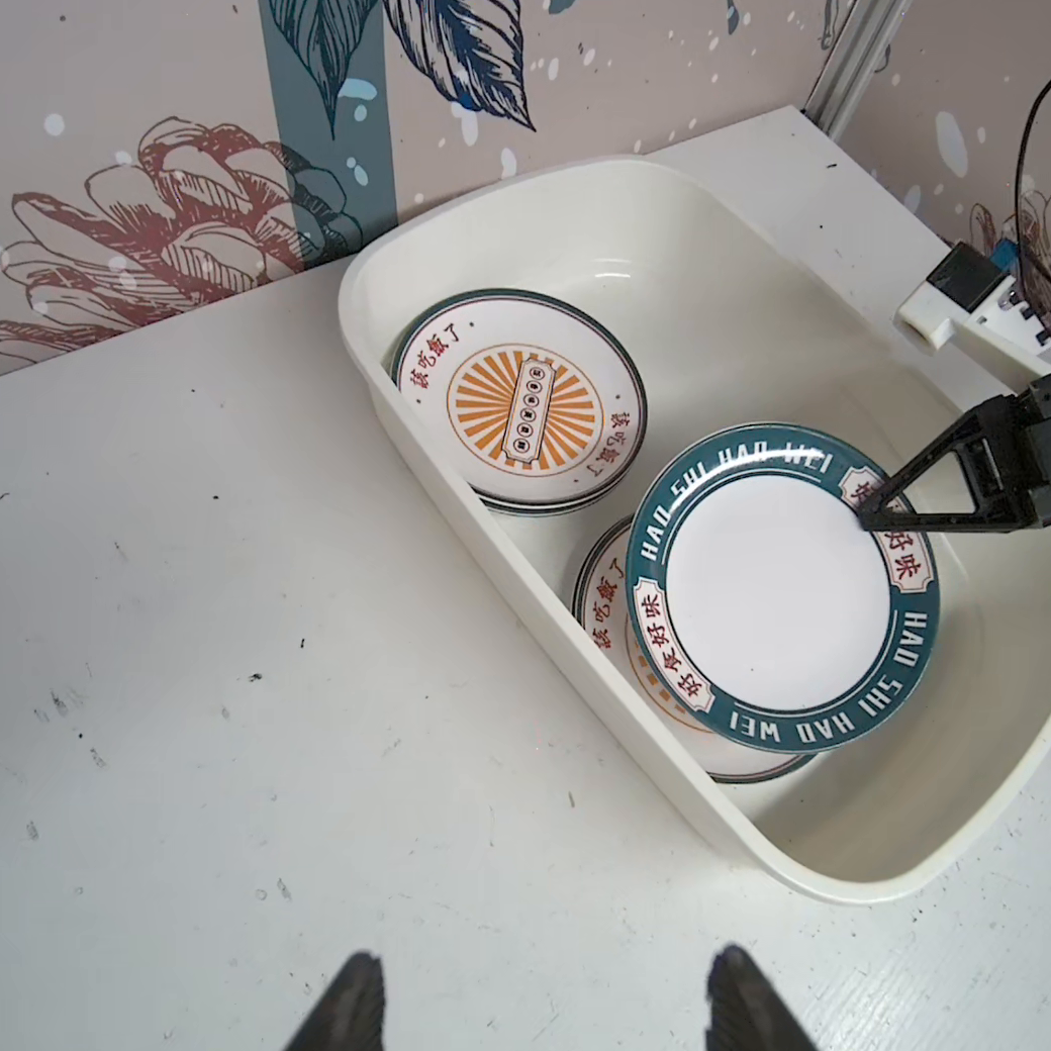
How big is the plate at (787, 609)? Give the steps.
True size: about 18.2 cm
Opposite edges: (682, 453), (878, 723)
Apparent size = sqrt((878 - 682)^2 + (723 - 453)^2) = 334 px
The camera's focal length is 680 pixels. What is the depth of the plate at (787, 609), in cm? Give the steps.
Distance = focal length * true size / apparent size = 680 * 18.2 / 334 = 37.1 cm
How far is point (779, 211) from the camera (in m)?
0.684
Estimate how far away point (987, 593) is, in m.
0.477
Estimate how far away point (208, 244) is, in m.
0.479
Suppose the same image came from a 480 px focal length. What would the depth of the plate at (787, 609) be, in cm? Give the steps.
Distance = focal length * true size / apparent size = 480 * 18.2 / 334 = 26.2 cm
